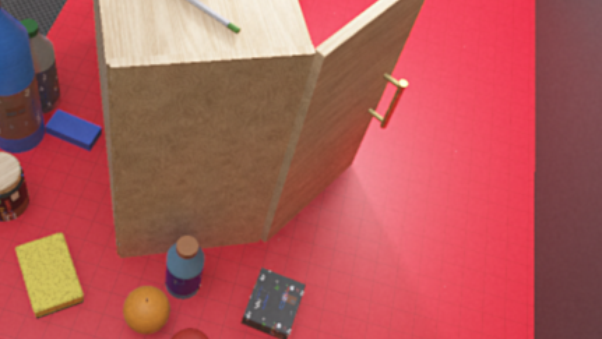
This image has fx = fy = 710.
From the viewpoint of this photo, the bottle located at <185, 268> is 98.7 centimetres away.
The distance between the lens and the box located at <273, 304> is 105.8 centimetres.
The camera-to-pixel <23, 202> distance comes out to 106.2 centimetres.
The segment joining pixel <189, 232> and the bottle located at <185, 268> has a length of 8.5 centimetres.
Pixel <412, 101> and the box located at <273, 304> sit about 51.4 centimetres from each other.
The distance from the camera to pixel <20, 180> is 102.9 centimetres.
